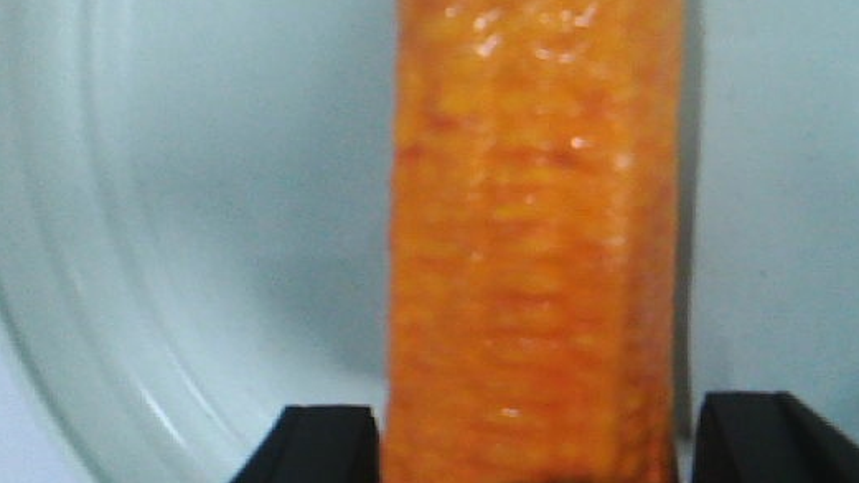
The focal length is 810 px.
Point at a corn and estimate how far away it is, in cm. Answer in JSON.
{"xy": [530, 276], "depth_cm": 9.2}
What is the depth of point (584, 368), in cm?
9.3
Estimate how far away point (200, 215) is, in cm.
15.1
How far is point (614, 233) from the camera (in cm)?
9.3
